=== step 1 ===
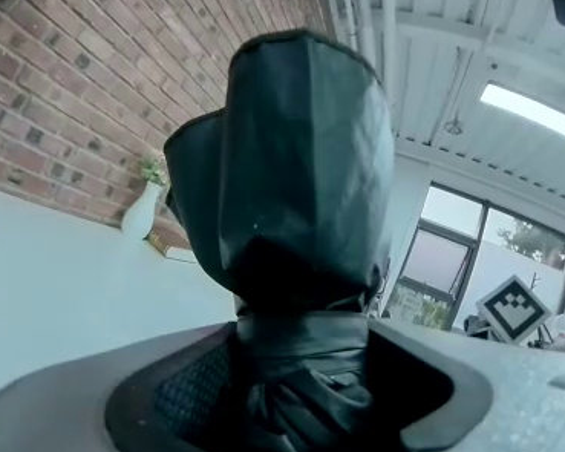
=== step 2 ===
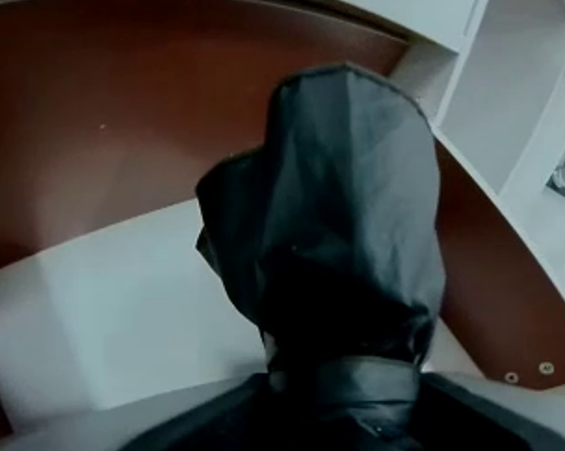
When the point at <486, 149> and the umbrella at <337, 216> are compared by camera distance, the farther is the point at <486, 149>.
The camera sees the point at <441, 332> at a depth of 20 centimeters.
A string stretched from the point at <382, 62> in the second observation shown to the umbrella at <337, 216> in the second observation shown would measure 17 centimeters.
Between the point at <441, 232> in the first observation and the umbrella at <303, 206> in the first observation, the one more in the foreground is the umbrella at <303, 206> in the first observation.
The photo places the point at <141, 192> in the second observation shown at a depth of 18 centimeters.
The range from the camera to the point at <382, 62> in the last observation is 18 centimeters.
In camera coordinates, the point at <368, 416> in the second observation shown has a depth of 7 centimeters.
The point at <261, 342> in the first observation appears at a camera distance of 9 centimeters.
